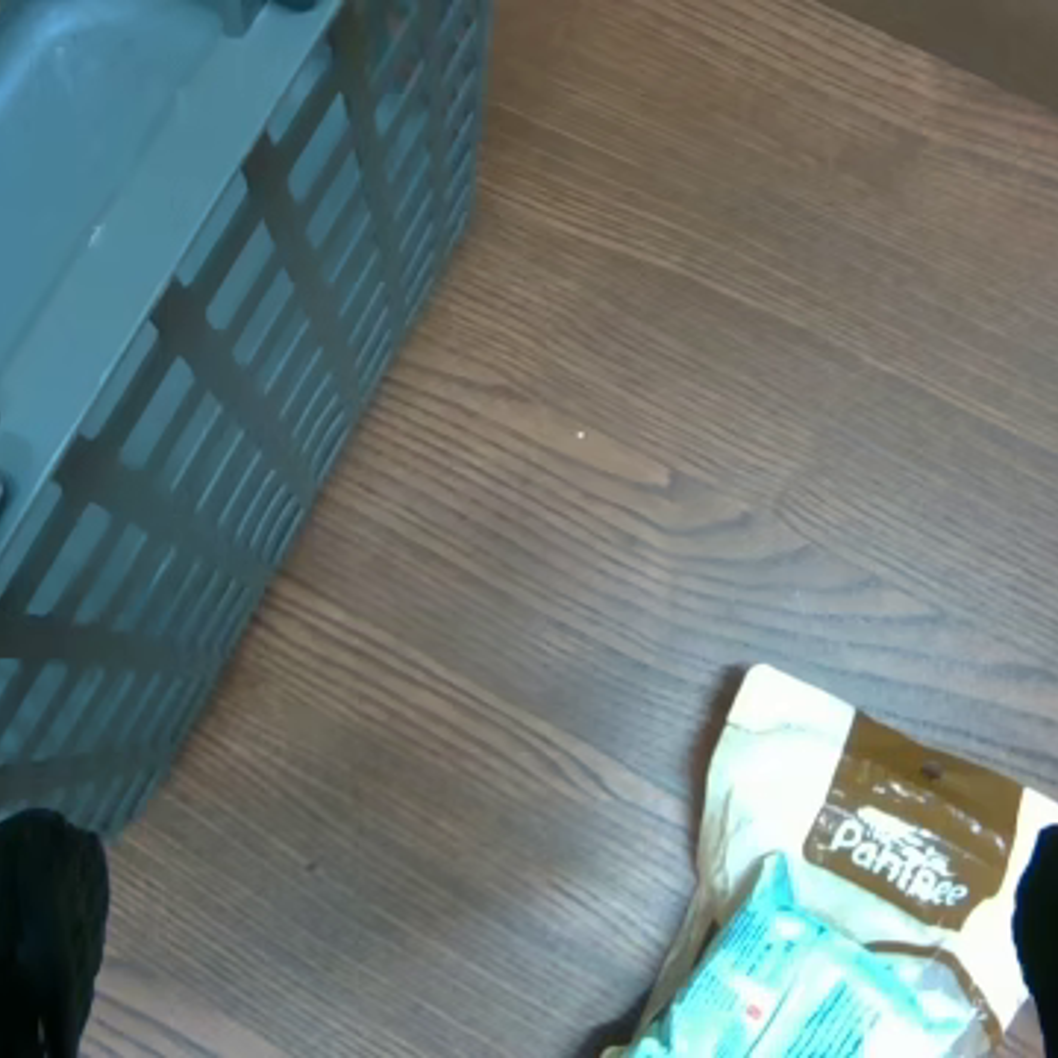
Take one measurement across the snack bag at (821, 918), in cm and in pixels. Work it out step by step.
Physical span ≈ 12.7 cm
Edge pixels: (701, 862), (1018, 1010)
Apparent span = √((1018 - 701)² + (1010 - 862)²) = 350 px
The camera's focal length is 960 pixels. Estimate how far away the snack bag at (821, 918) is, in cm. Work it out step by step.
Distance from the camera = focal length × physical span / apparent span = 960 × 12.7 / 350 = 34.8 cm
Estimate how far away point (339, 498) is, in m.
0.420
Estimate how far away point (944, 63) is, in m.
0.469
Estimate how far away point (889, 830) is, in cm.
35.1
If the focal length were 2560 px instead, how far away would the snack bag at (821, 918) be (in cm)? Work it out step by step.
Distance from the camera = focal length × physical span / apparent span = 2560 × 12.7 / 350 = 92.9 cm
